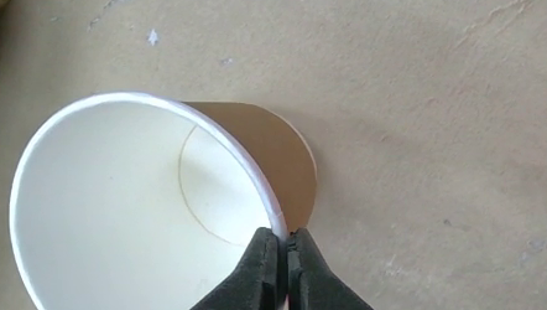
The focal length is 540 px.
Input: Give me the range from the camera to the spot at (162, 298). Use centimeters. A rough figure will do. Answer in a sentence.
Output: The spot at (162, 298) has a depth from the camera of 19 centimeters.
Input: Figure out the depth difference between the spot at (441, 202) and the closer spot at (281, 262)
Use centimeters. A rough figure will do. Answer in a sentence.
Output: Subtracting the depth of the spot at (281, 262) from that of the spot at (441, 202) gives 10 centimeters.
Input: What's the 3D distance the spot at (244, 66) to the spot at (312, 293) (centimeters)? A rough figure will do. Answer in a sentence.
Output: The 3D distance between the spot at (244, 66) and the spot at (312, 293) comes to 16 centimeters.
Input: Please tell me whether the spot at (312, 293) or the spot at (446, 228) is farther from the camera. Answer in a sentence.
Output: For the spot at (312, 293) versus the spot at (446, 228), the deeper object is the spot at (446, 228).
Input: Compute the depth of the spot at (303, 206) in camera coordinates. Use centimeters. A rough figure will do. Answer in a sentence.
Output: The estimated depth of the spot at (303, 206) from the camera is 21 centimeters.
